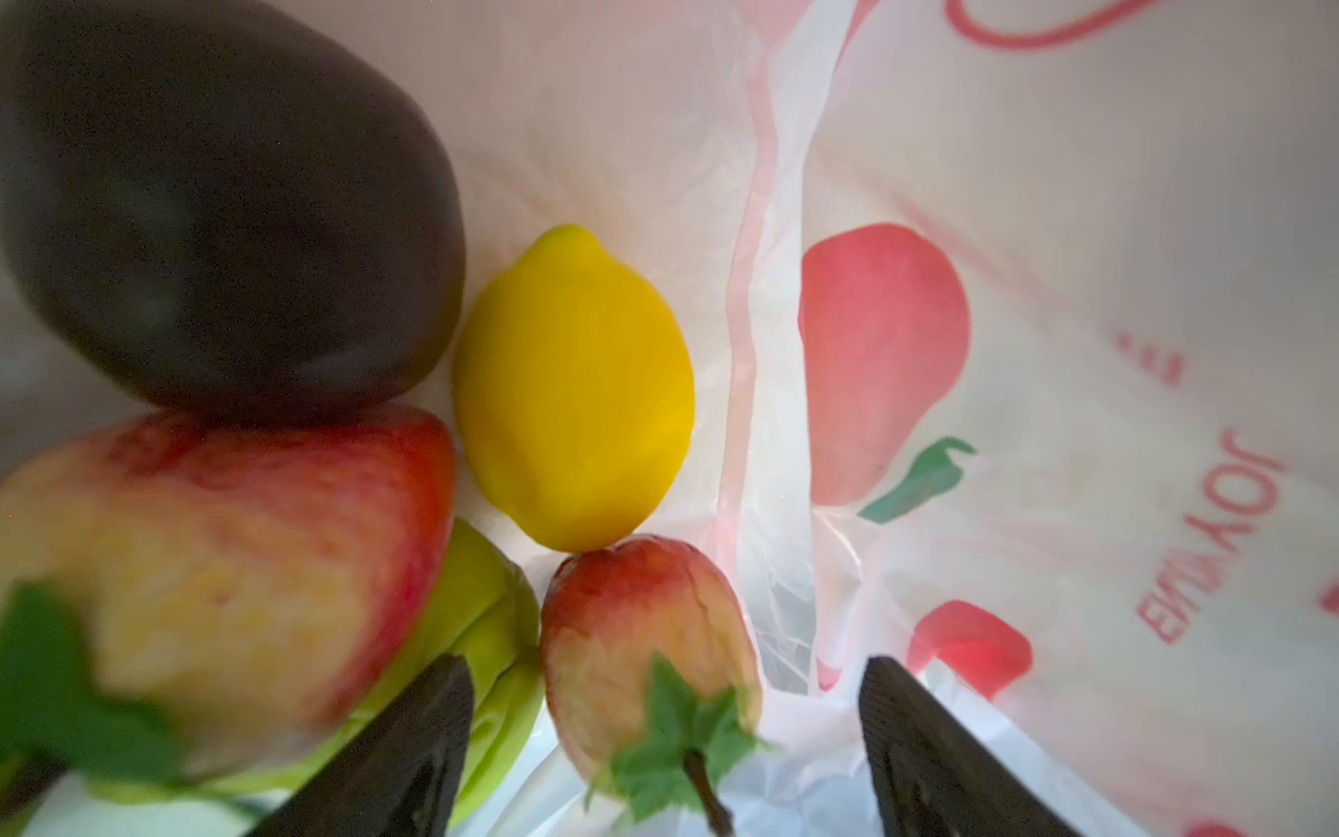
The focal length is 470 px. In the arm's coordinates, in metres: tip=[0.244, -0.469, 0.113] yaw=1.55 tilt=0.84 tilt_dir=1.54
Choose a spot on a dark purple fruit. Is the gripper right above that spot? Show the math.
Dark purple fruit: pixel (230, 204)
Spot straight below the gripper: (637, 653)
Error right in the image: about -0.035 m
Error up in the image: about 0.084 m
Image right, in the arm's axes = (cos(yaw), sin(yaw)) = (cos(1.55), sin(1.55)) = (0.021, 1.000)
Image up, in the arm's axes = (-sin(yaw), cos(yaw)) = (-1.000, 0.021)
Move = error right * image right + error up * image up = -0.035 * (0.021, 1.000) + 0.084 * (-1.000, 0.021) = (-0.085, -0.033) m
New position = tip + move = (0.244, -0.469) + (-0.085, -0.033) = (0.159, -0.502) m
Distance to move = sqrt((-0.085)^2 + (-0.033)^2) = 0.091 m
Lined up (within 0.02 m)? 0.091 >= 0.02, so no
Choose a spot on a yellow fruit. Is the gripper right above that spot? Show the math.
Yellow fruit: pixel (565, 298)
Spot straight below the gripper: (637, 653)
Error right in the image: about 0.020 m (measured parallel to the ground, though from here the point appears left of the landing spot)
Error up in the image: about 0.061 m
Image right, in the arm's axes = (cos(yaw), sin(yaw)) = (cos(1.55), sin(1.55)) = (0.021, 1.000)
Image up, in the arm's axes = (-sin(yaw), cos(yaw)) = (-1.000, 0.021)
Move = error right * image right + error up * image up = 0.020 * (0.021, 1.000) + 0.061 * (-1.000, 0.021) = (-0.061, 0.021) m
New position = tip + move = (0.244, -0.469) + (-0.061, 0.021) = (0.183, -0.448) m
Distance to move = sqrt((-0.061)^2 + 0.021^2) = 0.065 m
Lined up (within 0.02 m)? 0.065 >= 0.02, so no
